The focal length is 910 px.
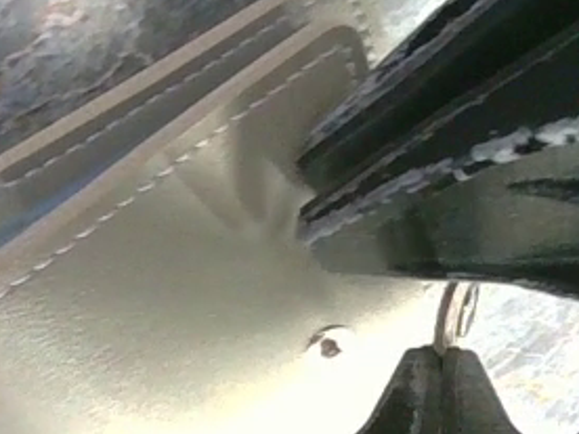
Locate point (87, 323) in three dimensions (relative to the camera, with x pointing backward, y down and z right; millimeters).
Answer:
(-125, 14, -26)

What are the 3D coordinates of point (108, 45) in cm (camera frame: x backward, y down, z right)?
(-12.4, -2.2, -2.2)

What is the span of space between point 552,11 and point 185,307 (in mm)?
66

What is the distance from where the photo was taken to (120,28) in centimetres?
12.3

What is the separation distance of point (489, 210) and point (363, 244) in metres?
0.019

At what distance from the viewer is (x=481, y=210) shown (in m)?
0.110

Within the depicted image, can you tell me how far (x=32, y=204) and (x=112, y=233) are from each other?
1.1cm

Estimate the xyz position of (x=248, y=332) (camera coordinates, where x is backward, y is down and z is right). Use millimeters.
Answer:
(-141, 18, -6)

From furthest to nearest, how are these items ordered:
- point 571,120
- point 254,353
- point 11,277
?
point 254,353, point 11,277, point 571,120

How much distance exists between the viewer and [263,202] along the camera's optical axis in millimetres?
130

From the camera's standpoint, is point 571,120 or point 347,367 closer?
point 571,120

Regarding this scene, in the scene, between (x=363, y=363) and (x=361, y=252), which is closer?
(x=361, y=252)

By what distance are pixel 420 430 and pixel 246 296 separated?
0.141ft

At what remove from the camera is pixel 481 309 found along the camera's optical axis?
21.3cm

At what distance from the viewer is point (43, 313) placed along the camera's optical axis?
12.0cm

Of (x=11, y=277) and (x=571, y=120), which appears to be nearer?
(x=571, y=120)

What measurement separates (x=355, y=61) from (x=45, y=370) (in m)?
0.058

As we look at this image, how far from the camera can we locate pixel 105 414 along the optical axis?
0.135 meters

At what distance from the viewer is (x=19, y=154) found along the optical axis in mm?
123

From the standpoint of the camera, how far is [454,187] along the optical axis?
10.7cm

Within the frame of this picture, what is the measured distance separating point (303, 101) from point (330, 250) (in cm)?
2.0

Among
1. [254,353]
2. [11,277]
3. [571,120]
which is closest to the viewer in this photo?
[571,120]

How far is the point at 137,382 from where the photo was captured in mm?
135
